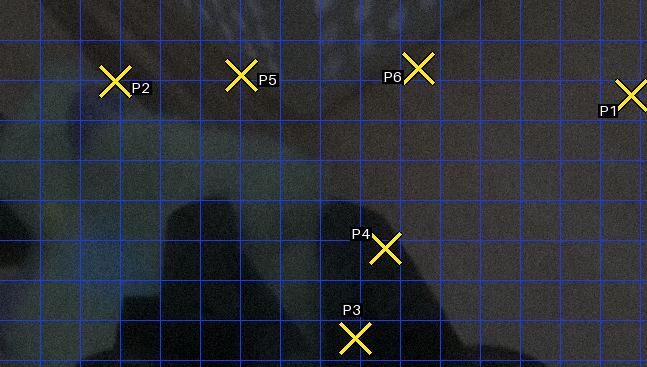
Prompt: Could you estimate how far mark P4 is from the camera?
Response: 0.09 meters.

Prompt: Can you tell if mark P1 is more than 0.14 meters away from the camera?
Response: Yes.

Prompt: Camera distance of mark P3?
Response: 0.08 meters.

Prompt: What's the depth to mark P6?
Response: 0.28 meters.

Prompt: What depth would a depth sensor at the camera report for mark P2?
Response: 0.30 meters.

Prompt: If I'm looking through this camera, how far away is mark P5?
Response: 0.29 meters.

